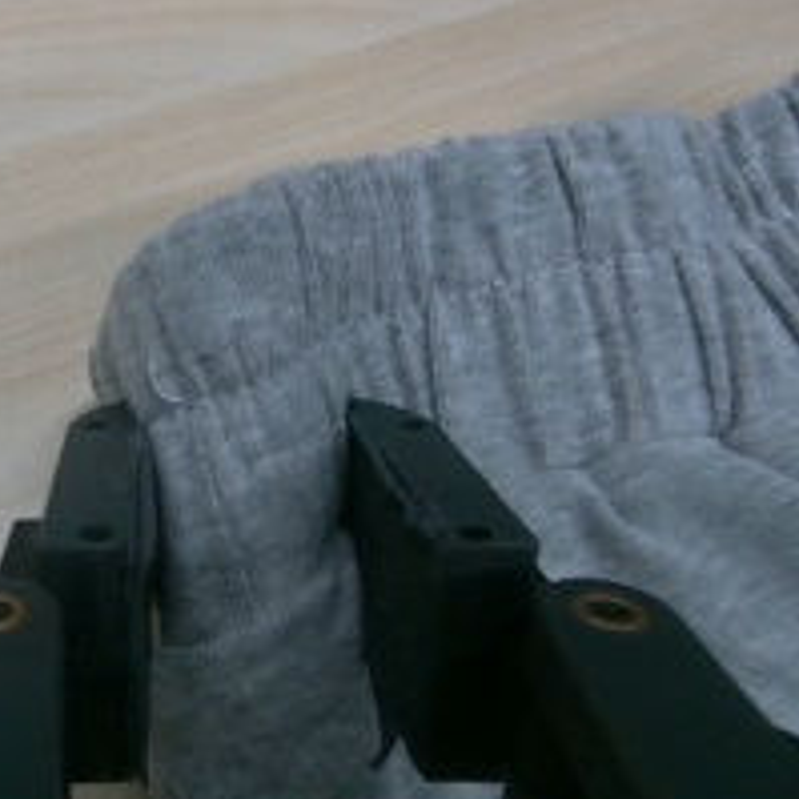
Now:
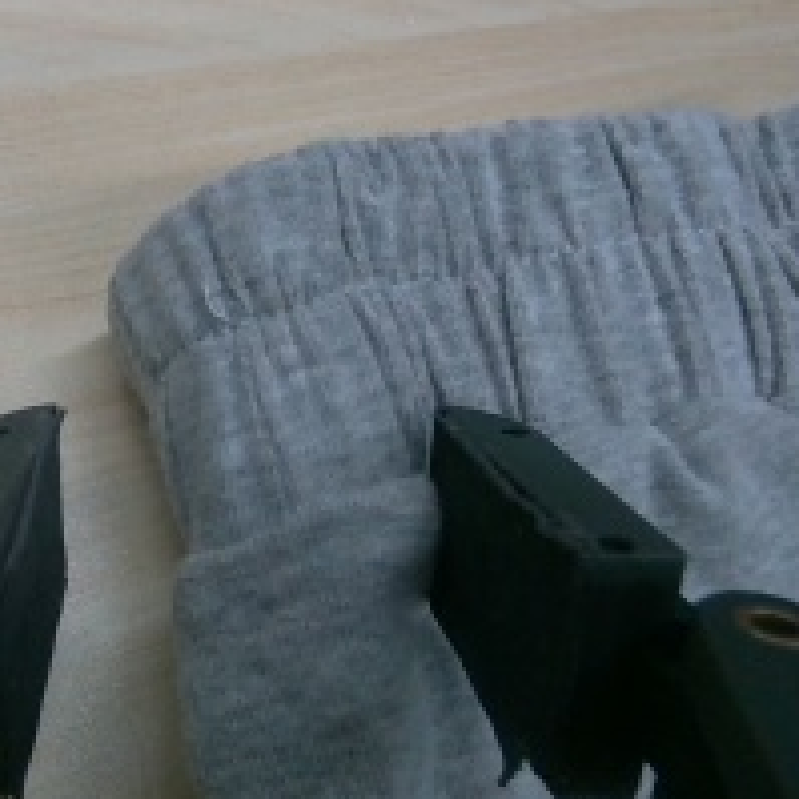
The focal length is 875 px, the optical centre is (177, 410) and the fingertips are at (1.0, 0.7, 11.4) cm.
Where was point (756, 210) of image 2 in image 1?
[722, 217]
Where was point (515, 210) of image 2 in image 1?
[444, 242]
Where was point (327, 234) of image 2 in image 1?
[290, 299]
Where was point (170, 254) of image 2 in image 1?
[124, 323]
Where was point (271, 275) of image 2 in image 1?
[228, 349]
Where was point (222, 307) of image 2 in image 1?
[173, 385]
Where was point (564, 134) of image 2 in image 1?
[503, 153]
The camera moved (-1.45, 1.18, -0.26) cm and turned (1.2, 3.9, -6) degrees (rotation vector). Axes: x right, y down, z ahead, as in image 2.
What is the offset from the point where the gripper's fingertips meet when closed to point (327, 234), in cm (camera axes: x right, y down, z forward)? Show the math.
Same point in image 1: (290, 299)
Lens distortion: small
With the camera's turn undone = (290, 299) rotated by (-1.2, -3.9, 6) degrees = (240, 327)
Disparity in y = 327 − 234 = 93 px
Pixels from centre = 327 − 410 = -83 px
Depth = (focal length × move down − pixels from centre × move ahead) / disparity = (875 × 1.18 − (-83) × (-0.26)) / 93 = (1032.5 − 21.58) / 93 = 1010.92 / 93 = 10.9 cm
Right of the camera = (x − centre x) × depth / focal length = (327 − 177) × 10.9 / 875 = 1.9 cm
Down from the camera = (y − centre y) × depth / focal length = (234 − 410) × 10.9 / 875 = -2.2 cm
From the fingertips = (right, down, depth) − fingertips = (1.9, -2.2, 10.9) − (1.0, 0.7, 11.4) = (0.9, -2.9, -0.5) cm
Is that point where the fingertips would close? no
